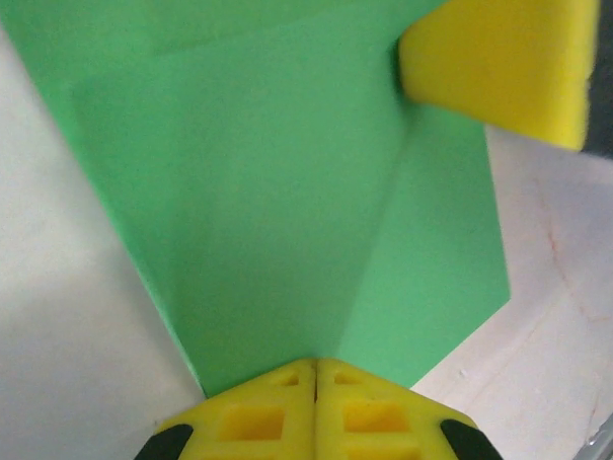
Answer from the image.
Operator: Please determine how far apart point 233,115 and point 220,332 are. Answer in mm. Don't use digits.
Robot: Forty-two millimetres
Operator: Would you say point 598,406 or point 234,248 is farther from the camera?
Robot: Point 598,406
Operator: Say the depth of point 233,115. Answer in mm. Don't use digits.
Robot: Seventy-four millimetres
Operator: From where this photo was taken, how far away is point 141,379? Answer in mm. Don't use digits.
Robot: Seventy-three millimetres
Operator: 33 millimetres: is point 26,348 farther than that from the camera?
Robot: Yes
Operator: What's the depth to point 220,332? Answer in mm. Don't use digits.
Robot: Seventy-nine millimetres
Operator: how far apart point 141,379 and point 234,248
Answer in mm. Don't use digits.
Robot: Thirty millimetres
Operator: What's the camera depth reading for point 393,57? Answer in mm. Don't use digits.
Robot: Ninety-one millimetres
